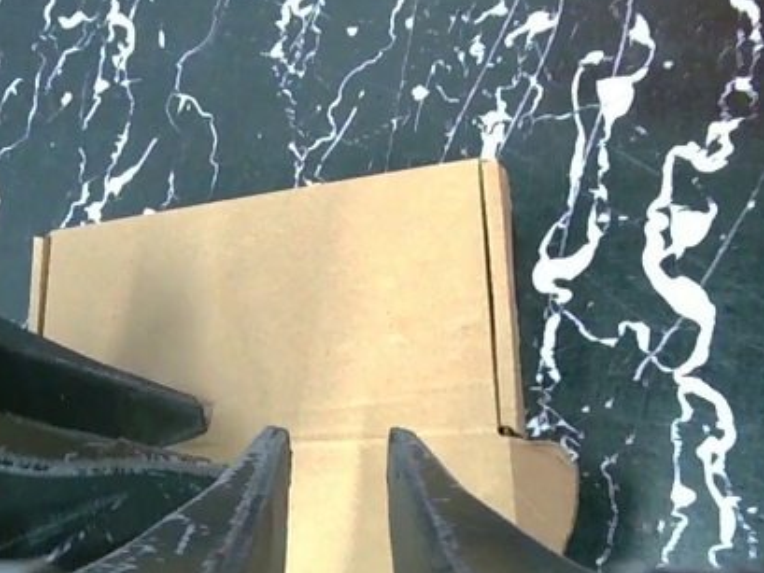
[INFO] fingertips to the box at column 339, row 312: 10.3 centimeters
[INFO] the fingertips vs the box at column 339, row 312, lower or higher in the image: lower
